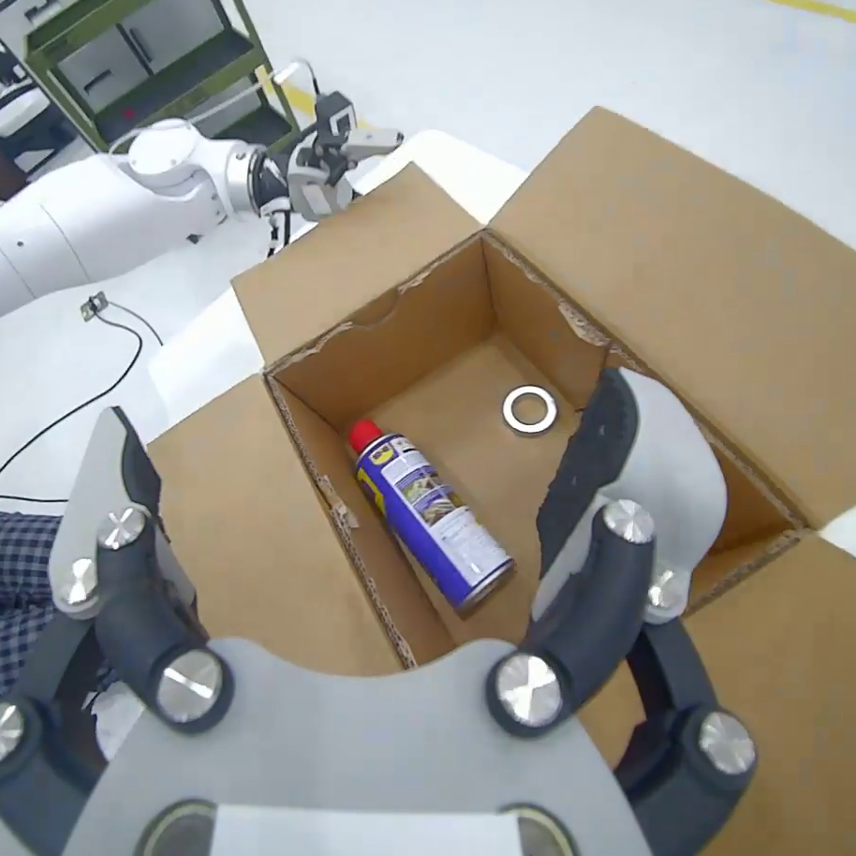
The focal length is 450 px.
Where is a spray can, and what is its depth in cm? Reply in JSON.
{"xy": [431, 526], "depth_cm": 37.7}
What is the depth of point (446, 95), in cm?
186.8
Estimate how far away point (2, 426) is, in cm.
164.5
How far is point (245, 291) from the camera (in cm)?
43.7
